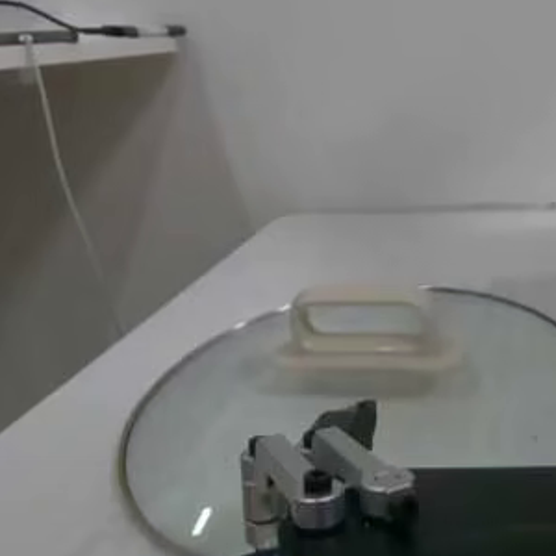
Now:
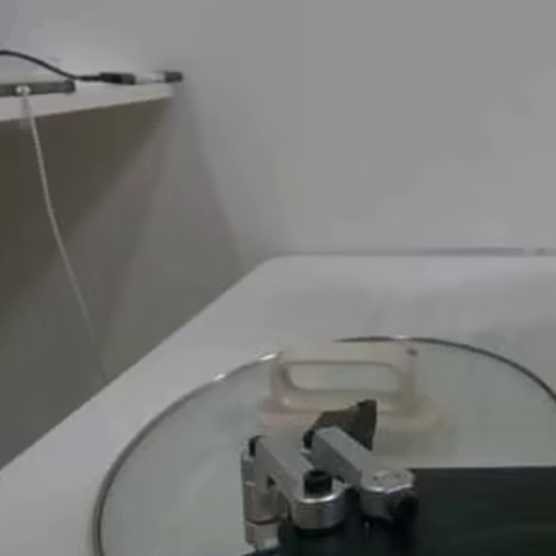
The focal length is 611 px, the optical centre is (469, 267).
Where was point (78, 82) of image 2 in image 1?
[81, 34]
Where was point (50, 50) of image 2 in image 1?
[51, 5]
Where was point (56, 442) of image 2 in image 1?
[76, 390]
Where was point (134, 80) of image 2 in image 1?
[137, 33]
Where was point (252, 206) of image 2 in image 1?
[261, 163]
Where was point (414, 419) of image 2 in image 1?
[437, 360]
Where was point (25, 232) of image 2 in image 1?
[33, 194]
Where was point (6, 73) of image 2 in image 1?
[7, 23]
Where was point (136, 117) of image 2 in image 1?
[141, 72]
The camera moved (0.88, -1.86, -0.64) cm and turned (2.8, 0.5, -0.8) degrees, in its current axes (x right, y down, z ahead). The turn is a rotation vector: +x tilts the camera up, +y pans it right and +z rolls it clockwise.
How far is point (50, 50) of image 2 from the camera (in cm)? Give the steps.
Same point in image 1: (51, 5)
Lens distortion: too large to triangulate
Depth by eye ≈ 70.4 cm
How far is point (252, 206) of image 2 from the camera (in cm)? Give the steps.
Same point in image 1: (261, 163)
Lens distortion: small
Without the rotation = (261, 163) rotated by (-2.8, -0.5, 0.8) degrees = (258, 190)
Disparity in y = 190 - 206 = -16 px
Pixels from centre = 190 - 267 = -77 px
Depth = (focal length * move down - pixels from centre * move ahead) / disparity = (611 * (-1.86) - (-77) * (-0.64)) / (-16) = (-1136.46 - 49.28) / (-16) = -1185.74 / (-16) = 74.1 cm
